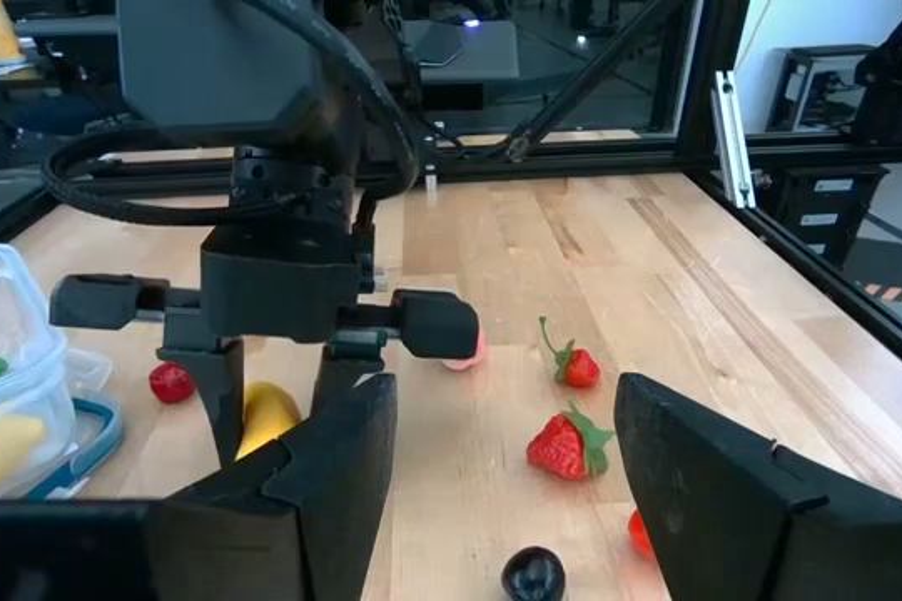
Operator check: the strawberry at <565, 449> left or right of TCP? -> Right.
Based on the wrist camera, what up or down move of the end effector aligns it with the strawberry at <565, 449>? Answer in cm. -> 10.2 cm down.
